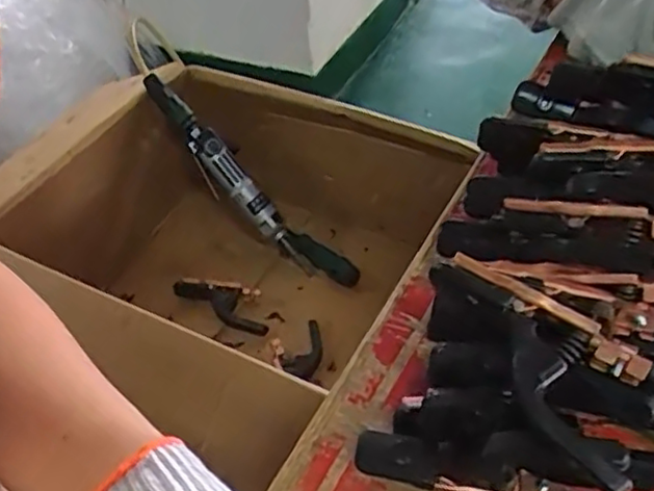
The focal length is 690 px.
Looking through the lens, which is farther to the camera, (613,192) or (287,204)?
(287,204)

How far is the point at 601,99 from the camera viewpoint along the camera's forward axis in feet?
1.578

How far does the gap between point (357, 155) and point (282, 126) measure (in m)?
0.102

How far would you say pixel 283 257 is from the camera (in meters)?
0.851

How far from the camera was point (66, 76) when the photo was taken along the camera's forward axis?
4.941 feet

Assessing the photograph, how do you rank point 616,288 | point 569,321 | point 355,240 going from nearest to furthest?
point 569,321 < point 616,288 < point 355,240

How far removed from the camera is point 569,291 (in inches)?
14.17

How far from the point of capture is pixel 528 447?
0.306m

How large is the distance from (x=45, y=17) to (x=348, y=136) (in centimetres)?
96.9

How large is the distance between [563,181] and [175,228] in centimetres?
61.6

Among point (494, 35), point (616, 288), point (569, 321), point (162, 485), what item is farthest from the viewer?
point (494, 35)

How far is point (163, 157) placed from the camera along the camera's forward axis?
881 millimetres

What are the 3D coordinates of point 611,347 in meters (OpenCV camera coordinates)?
(0.121, 0.044, 0.302)

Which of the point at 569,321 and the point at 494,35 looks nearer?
the point at 569,321

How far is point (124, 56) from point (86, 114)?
3.052 feet

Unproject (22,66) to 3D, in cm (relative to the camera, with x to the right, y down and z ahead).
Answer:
(-65.6, -38.6, 144.8)

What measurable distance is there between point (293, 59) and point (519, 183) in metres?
1.403

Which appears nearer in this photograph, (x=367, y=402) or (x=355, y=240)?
(x=367, y=402)

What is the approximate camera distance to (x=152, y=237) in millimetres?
903

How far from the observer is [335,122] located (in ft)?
2.659

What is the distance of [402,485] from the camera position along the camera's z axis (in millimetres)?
354

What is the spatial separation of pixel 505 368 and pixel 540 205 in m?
0.095

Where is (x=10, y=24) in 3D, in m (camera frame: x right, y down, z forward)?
(-0.651, -0.455, 1.384)
